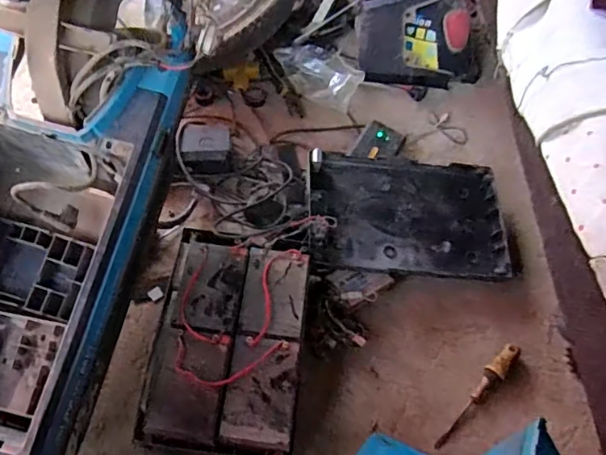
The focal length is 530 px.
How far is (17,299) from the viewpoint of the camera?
28.51 inches

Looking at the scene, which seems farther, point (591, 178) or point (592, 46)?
point (592, 46)

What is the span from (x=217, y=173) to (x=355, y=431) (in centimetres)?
52.4

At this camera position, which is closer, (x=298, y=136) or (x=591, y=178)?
(x=591, y=178)

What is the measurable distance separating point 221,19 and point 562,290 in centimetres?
78.0

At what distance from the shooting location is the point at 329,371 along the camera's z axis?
0.845 meters

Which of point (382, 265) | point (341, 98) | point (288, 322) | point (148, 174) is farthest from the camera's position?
point (341, 98)

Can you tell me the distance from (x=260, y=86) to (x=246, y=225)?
0.352 meters

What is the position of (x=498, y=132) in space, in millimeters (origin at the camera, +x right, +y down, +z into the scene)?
(399, -196, 1138)

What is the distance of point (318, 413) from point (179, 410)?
0.762 ft

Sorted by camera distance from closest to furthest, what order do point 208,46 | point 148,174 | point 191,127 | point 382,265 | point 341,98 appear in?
point 208,46 < point 148,174 < point 382,265 < point 191,127 < point 341,98

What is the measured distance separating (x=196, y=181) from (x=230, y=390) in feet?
1.424

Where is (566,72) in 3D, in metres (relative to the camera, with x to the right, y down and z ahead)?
(0.382, -0.226, 0.819)

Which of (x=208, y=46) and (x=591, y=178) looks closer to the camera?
(x=208, y=46)

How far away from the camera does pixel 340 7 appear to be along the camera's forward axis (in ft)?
4.272

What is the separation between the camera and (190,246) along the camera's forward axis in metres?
0.843

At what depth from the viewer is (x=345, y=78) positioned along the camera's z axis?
115.9 centimetres

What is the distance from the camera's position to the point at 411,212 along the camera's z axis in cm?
97.1

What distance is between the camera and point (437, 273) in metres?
0.945

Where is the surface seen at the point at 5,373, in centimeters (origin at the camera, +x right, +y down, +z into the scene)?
(-40.8, 20.1, 68.3)

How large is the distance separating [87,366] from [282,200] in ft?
1.553

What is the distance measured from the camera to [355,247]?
0.931 m

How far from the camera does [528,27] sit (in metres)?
0.961
